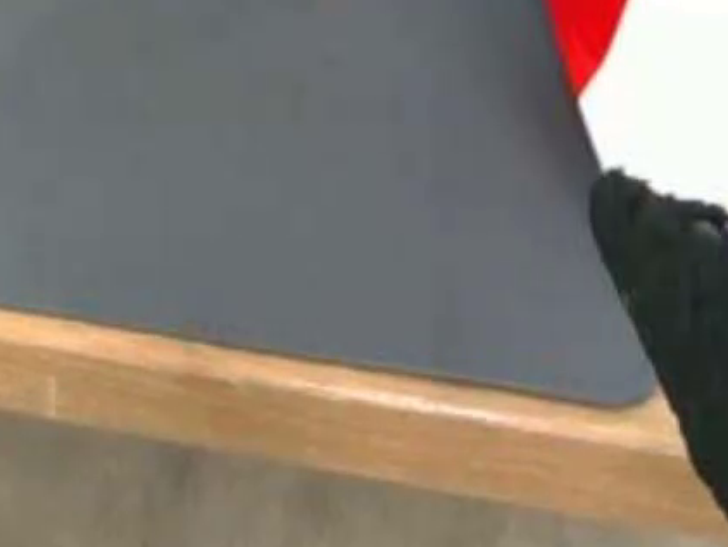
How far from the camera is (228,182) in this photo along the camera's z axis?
235mm

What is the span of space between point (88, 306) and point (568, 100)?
5.93 inches

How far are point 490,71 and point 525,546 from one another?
87.9 centimetres

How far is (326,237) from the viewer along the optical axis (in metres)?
0.227

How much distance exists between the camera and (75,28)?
10.32 inches

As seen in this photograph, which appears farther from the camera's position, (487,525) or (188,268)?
(487,525)

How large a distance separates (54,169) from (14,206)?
0.015 metres

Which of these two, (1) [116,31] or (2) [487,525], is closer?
(1) [116,31]

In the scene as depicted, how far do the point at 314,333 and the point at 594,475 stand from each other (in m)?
0.067

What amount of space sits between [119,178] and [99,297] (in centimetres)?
3.6

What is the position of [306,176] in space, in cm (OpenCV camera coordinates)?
(-1.7, -2.1, 23.9)

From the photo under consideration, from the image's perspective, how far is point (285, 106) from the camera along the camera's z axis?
25.5 centimetres

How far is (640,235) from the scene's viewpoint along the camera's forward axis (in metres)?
0.125

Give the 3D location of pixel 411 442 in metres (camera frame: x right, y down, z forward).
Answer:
(0.010, 0.029, 0.205)

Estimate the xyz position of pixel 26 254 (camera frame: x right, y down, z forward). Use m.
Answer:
(-0.088, -0.003, 0.210)

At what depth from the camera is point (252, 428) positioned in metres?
0.203

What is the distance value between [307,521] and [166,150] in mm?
853

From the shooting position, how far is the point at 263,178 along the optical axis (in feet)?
0.779

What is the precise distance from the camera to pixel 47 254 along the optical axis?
211 mm

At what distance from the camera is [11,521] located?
989 millimetres
